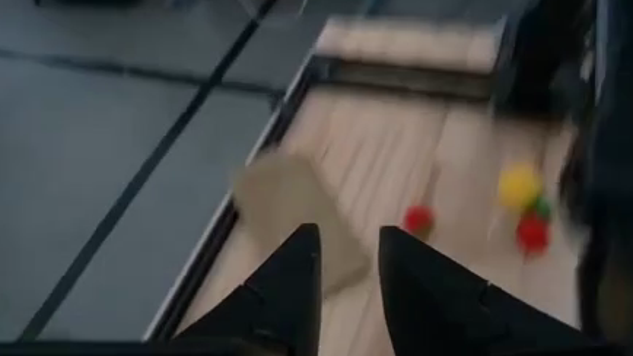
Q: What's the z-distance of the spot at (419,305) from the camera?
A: About 8 cm.
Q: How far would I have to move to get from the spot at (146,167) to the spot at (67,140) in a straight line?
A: About 53 cm.
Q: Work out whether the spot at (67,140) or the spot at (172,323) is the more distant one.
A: The spot at (67,140).
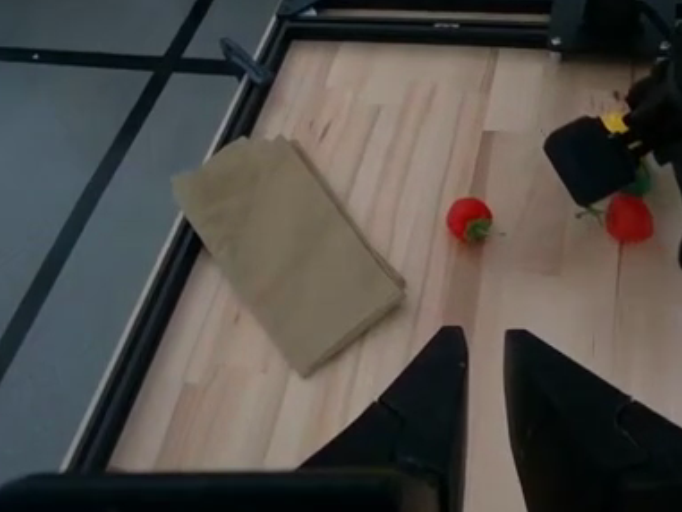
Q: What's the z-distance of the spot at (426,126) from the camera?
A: About 60 cm.
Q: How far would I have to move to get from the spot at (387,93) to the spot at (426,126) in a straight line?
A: About 7 cm.
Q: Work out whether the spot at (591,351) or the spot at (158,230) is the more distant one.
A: The spot at (158,230).
